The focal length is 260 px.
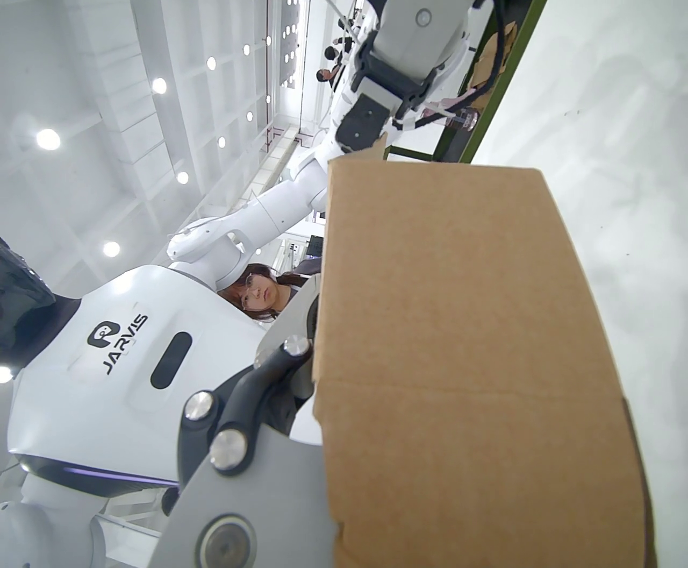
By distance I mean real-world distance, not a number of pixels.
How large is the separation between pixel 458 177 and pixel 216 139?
6399 mm

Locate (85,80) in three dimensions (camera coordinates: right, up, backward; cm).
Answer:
(-330.7, 256.8, -307.8)

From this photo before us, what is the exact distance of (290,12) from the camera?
5.337 m

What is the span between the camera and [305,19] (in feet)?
17.632

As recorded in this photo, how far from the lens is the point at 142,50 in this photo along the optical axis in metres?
3.701

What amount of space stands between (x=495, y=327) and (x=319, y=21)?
7565 mm

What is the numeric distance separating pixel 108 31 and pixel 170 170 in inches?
80.59

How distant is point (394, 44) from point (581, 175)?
11.57 inches

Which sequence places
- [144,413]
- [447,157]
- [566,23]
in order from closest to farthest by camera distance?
[144,413] → [566,23] → [447,157]

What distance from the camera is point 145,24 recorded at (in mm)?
3449

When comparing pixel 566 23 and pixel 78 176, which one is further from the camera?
pixel 78 176

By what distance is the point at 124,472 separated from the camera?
0.843 feet

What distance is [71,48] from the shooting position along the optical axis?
2.798m

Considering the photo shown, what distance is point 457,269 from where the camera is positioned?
69 mm

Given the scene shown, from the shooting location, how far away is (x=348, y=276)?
7.0 cm

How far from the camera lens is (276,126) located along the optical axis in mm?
6657

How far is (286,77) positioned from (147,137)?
3.845 m

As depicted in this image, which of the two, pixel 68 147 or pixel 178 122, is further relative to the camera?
pixel 178 122

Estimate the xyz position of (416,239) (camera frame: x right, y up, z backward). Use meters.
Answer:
(0.024, 0.010, -0.075)

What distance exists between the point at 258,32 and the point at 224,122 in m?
2.275

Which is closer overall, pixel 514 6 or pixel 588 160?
pixel 588 160

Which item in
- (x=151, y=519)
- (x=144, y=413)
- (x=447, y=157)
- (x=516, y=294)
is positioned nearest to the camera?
(x=516, y=294)

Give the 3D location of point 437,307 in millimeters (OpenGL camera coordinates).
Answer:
(26, -9, -64)
